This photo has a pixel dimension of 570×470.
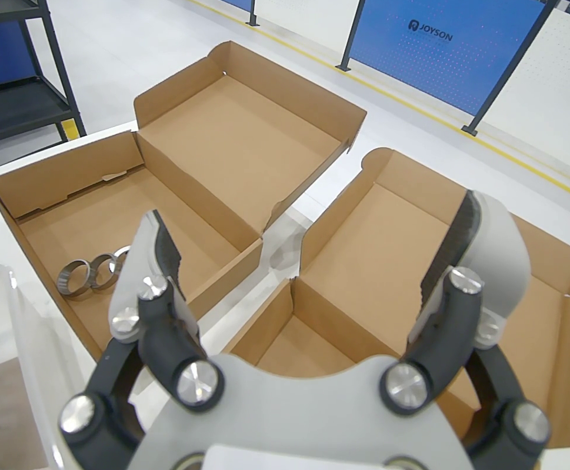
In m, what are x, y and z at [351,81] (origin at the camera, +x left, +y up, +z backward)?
(-0.740, 1.654, -2.781)

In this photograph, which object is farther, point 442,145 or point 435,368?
point 442,145

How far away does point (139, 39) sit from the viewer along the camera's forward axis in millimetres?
2515

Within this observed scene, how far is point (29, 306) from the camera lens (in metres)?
0.294

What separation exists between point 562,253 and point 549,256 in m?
0.017

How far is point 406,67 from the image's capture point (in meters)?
2.361

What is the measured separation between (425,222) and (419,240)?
0.120 ft

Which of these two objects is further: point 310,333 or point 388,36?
point 388,36

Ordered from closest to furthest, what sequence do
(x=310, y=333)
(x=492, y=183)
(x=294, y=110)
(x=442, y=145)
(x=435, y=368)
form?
(x=435, y=368), (x=310, y=333), (x=294, y=110), (x=492, y=183), (x=442, y=145)

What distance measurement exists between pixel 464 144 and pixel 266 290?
251.9 centimetres

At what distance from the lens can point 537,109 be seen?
5.955ft

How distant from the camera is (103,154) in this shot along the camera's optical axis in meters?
0.458

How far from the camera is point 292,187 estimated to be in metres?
0.425

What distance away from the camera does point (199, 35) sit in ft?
9.457

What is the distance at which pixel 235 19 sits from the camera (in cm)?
349.3

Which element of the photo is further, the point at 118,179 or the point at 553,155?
the point at 553,155

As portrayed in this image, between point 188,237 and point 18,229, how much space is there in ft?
0.749

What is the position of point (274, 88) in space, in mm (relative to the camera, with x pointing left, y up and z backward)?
(16, 271, -485)

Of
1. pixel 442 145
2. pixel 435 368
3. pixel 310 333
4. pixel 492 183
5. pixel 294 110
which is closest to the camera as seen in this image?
pixel 435 368

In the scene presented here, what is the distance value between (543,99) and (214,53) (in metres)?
2.445

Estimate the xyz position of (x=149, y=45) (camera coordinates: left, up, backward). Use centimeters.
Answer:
(132.3, 185.0, -248.8)

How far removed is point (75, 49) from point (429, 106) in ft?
10.667

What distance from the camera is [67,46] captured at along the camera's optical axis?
2.199 meters
